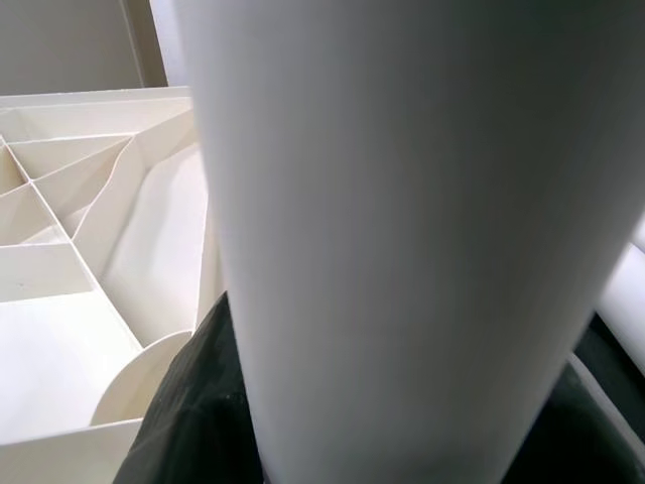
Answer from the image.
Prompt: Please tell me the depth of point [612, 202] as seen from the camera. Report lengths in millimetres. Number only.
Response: 49

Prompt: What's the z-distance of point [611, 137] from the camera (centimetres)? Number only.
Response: 4

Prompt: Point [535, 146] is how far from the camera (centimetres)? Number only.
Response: 4

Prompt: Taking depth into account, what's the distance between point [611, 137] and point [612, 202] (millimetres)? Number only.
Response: 9

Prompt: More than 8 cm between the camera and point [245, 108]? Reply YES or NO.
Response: NO

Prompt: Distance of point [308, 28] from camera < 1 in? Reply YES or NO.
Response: NO

